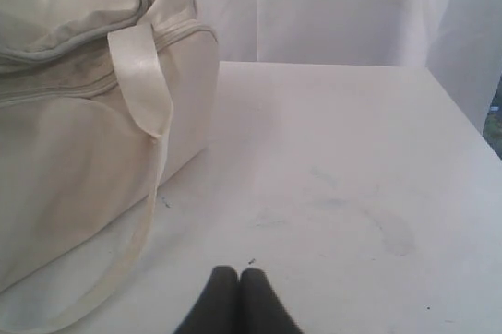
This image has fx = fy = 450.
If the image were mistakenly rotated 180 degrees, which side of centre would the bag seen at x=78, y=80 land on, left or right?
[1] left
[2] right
2
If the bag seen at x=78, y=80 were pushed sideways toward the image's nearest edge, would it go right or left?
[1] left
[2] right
1
